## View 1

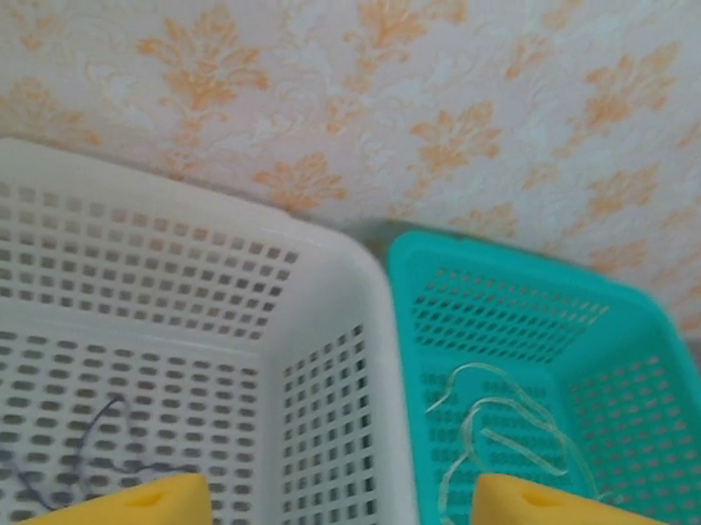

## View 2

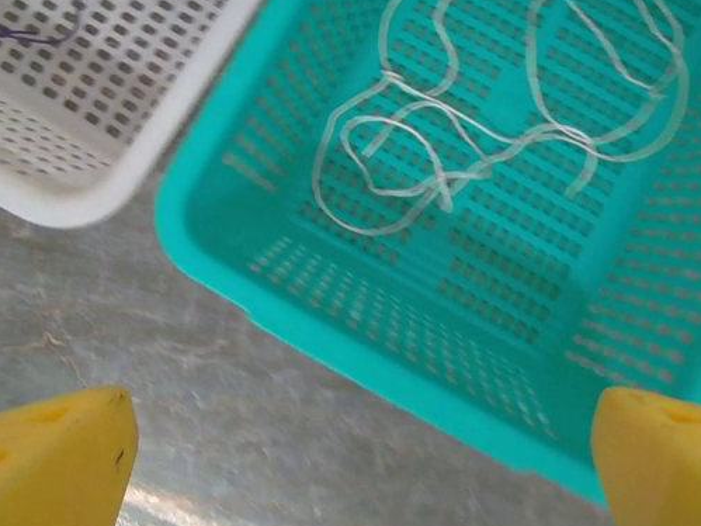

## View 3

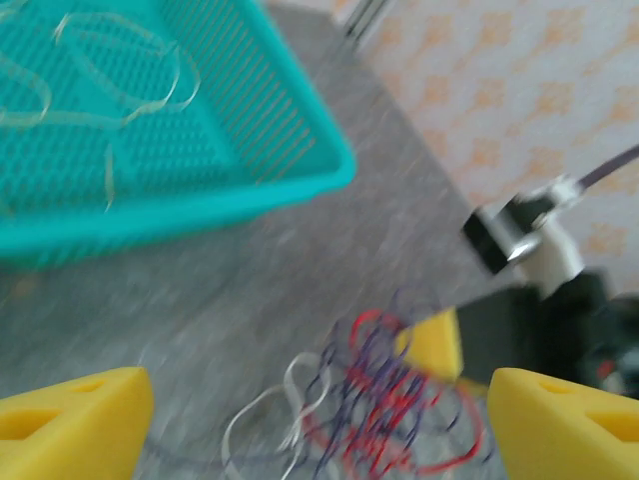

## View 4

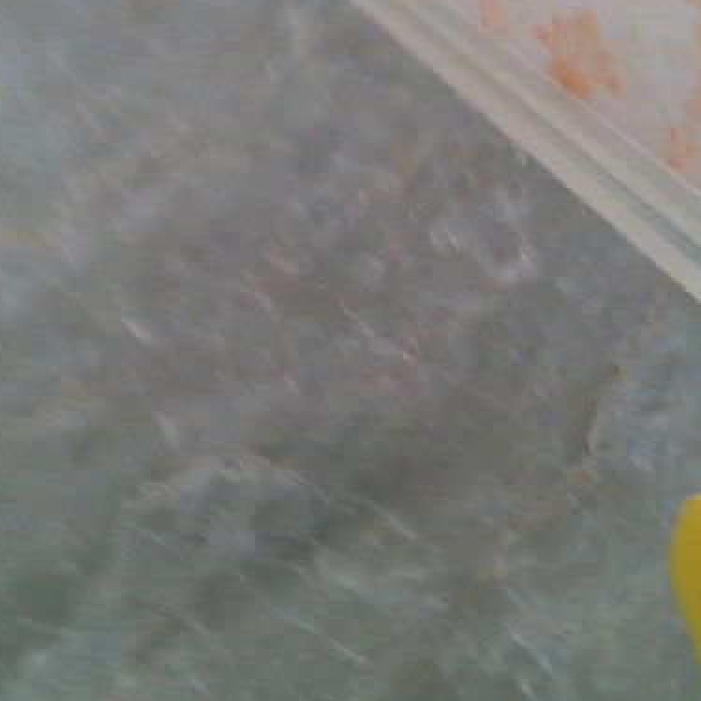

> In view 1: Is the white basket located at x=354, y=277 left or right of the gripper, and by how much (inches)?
About 0.3 inches right, I think.
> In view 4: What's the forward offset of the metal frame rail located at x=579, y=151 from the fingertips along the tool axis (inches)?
8.6 inches in the pointing direction.
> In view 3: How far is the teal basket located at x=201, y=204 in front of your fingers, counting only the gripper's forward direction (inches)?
Estimated 5.1 inches.
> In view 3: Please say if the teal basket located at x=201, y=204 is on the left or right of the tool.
left
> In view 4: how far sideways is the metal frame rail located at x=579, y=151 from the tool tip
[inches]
It comes to 4.4 inches right.
